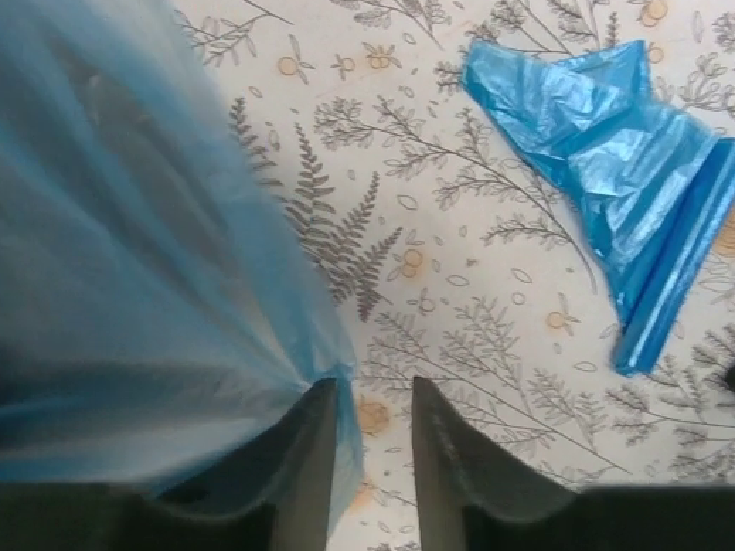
**Question:** you're the gripper. is the trash bag @ column 653, row 182 less than 13 in from your fingertips? (yes/no)
**Answer:** yes

